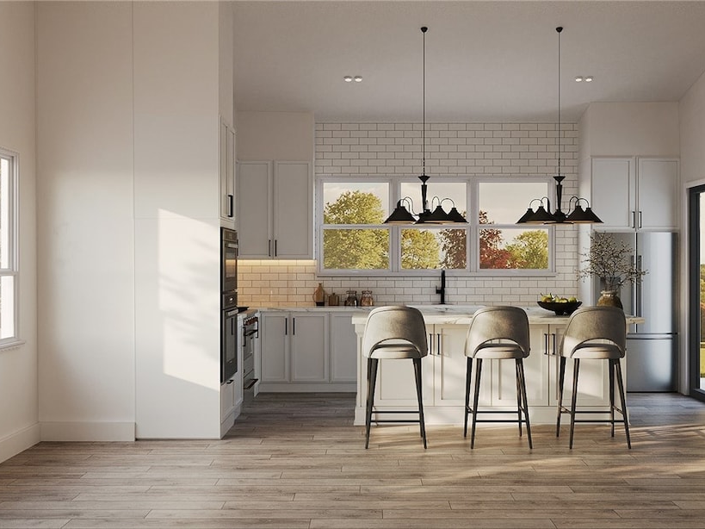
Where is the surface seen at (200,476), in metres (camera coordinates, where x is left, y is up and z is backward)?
(0.96, -1.33, -4.63)

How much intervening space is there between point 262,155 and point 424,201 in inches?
109

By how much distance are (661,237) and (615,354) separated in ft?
9.68

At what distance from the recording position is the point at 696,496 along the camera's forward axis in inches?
163

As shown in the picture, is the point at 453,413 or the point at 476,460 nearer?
the point at 476,460

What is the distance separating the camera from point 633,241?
25.7ft

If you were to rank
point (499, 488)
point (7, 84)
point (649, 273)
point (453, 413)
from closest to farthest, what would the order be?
point (499, 488), point (7, 84), point (453, 413), point (649, 273)

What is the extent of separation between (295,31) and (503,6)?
1811mm

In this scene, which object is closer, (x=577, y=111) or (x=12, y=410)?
(x=12, y=410)

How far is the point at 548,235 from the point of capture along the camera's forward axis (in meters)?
8.61

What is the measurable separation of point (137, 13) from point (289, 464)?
3535 mm

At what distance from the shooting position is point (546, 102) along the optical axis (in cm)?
797

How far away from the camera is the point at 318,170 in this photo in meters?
8.57

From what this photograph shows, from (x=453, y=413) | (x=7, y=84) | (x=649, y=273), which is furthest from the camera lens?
(x=649, y=273)

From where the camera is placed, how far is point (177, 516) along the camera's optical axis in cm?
387

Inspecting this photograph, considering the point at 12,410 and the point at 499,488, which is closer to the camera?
the point at 499,488

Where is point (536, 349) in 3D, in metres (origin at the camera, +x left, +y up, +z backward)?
(-1.56, -0.72, -6.12)

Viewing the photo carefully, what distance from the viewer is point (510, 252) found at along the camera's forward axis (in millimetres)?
8631

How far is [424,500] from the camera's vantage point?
4.10 m

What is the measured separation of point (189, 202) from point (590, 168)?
4596 millimetres

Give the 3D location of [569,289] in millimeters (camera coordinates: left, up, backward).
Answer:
(-2564, -290, -8560)

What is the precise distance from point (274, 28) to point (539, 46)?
2420 mm

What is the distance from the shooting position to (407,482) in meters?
4.45
